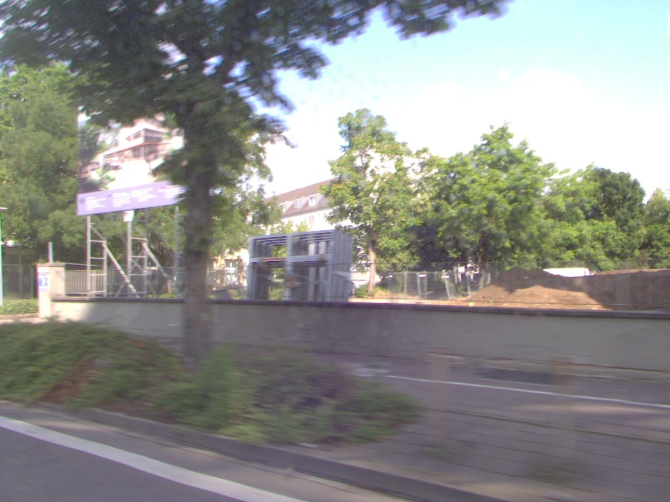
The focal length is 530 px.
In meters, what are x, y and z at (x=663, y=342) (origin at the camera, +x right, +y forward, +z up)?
(4.64, 7.12, -1.24)

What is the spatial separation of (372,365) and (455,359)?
1.45m

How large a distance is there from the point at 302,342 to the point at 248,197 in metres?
23.6

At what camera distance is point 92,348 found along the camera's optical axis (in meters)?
8.26

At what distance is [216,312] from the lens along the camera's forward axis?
12.5m

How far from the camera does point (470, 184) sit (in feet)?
130

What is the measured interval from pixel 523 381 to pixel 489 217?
28.9 metres

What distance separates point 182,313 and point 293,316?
13.1 feet

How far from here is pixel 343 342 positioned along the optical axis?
1034 centimetres

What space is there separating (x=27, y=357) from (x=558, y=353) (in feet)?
26.7

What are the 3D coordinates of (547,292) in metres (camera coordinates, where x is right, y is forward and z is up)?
(10.11, 24.53, -1.90)

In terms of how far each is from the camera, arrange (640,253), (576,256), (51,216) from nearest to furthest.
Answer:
(51,216) < (576,256) < (640,253)

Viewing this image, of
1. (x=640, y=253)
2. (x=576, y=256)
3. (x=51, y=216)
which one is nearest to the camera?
(x=51, y=216)

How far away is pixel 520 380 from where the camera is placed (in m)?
7.65

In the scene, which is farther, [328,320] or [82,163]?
[82,163]

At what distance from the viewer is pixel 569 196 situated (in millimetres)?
64182

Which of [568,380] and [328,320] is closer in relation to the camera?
[568,380]

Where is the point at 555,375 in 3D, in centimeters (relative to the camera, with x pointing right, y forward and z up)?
(341, 790, -185)

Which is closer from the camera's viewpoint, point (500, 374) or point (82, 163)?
point (500, 374)

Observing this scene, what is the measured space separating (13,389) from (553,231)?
57700mm

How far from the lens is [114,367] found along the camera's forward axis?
7.95 metres

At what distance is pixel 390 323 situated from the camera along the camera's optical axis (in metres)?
9.72

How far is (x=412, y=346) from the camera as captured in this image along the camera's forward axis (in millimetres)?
9433
